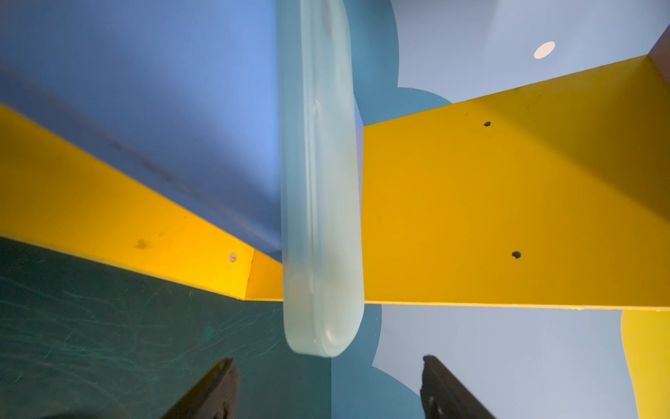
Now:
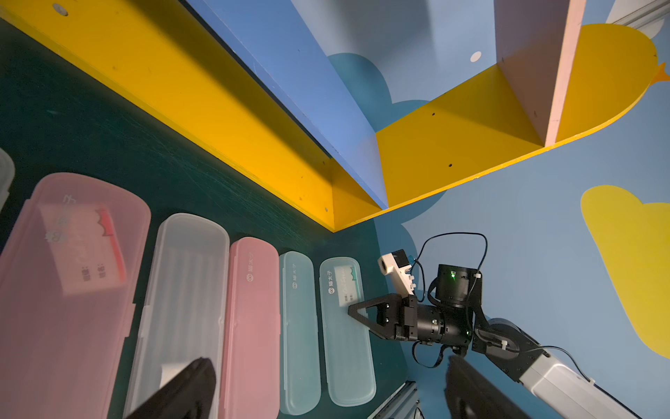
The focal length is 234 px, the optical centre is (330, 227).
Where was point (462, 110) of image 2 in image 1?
[557, 135]
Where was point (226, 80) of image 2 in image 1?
out of view
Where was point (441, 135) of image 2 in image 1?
[500, 175]
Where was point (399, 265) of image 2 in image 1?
out of view
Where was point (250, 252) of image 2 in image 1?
out of view
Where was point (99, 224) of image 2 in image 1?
out of view
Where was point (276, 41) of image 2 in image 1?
out of view
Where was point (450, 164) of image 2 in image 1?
[516, 253]
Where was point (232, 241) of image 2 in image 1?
out of view
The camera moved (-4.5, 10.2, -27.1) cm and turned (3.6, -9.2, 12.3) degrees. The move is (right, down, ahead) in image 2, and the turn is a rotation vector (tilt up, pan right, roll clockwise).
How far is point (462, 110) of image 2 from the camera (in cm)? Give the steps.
In image 1: (557, 135)
Lens distortion: small, but non-square pixels can throw off triangulation
Depth by eye ≈ 44.7 cm
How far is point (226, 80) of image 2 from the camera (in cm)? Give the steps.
In image 1: out of view, so can't triangulate
Depth by eye ≈ 37.7 cm
